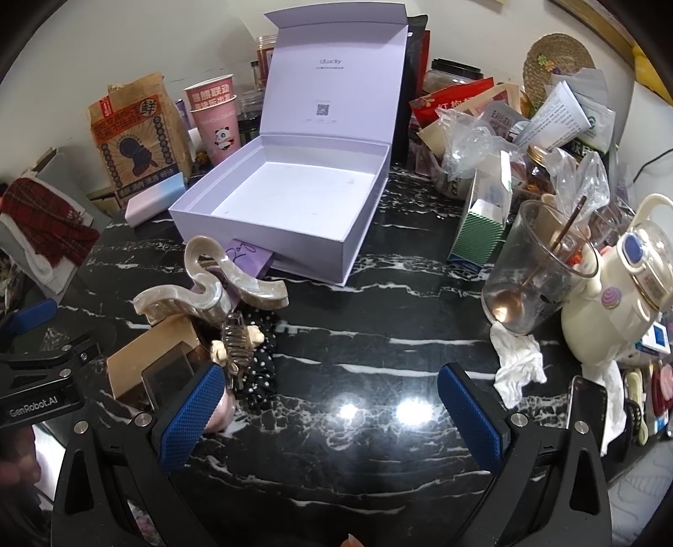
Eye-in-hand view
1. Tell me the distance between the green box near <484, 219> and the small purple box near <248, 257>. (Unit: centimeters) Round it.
23
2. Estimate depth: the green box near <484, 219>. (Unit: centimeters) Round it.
21
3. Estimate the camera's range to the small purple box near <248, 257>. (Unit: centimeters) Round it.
24
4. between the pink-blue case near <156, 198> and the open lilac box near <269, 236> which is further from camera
pink-blue case
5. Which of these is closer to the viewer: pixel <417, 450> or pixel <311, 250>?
pixel <417, 450>
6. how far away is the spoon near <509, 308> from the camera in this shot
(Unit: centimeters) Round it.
19
